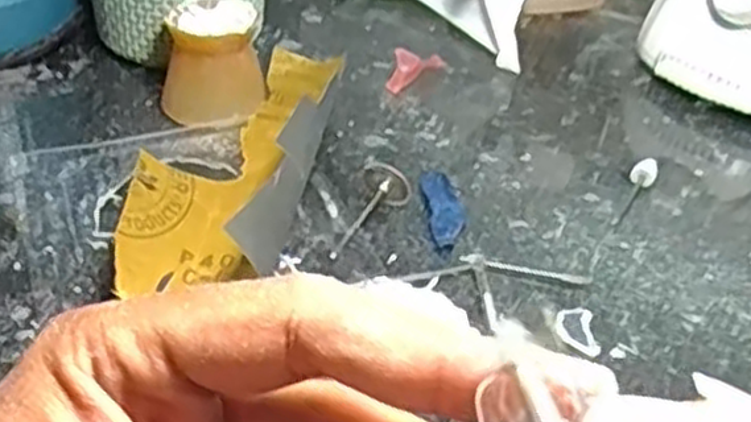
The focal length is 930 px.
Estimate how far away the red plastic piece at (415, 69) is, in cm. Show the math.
Endpoints: (385, 87), (439, 56)
Real size ≈ 3.2 cm
Size in the image = √((439 − 385)² + (87 − 56)²) = 62 px
Depth = focal length × real size / size in the image = 930 × 3.2 / 62 = 48.0 cm
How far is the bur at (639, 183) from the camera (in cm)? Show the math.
Endpoints: (658, 165), (587, 271)
Real size ≈ 5.3 cm
Size in the image = √((658 − 587)² + (271 − 165)²) = 128 px
Depth = focal length × real size / size in the image = 930 × 5.3 / 128 = 38.5 cm
